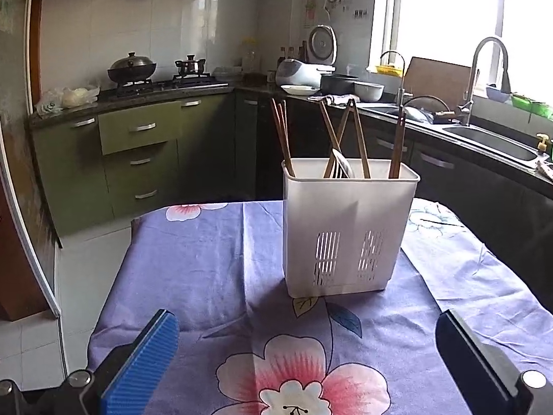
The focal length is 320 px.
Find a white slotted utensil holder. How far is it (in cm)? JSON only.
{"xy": [346, 229], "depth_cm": 33.6}
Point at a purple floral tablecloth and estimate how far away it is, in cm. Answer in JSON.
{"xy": [258, 281], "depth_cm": 40.2}
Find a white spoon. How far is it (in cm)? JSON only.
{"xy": [341, 163], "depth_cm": 34.0}
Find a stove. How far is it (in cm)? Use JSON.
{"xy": [147, 84], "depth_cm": 170.7}
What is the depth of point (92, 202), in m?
1.545
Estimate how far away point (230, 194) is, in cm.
216.9
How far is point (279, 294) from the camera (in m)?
0.384
